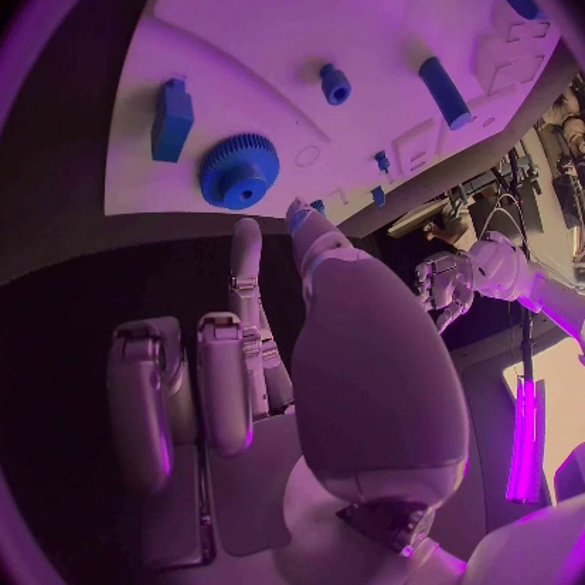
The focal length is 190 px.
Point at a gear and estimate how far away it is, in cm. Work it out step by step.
Pixel: (240, 170)
Edges: (238, 135), (238, 210)
Size in the image = 210 - 135 = 75 px
Real size ≈ 4.7 cm
Distance = focal length * real size / size in the image = 190 * 4.7 / 75 = 11.9 cm
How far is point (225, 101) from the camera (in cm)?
7.9
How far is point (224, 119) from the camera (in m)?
0.09
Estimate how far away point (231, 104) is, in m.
0.08
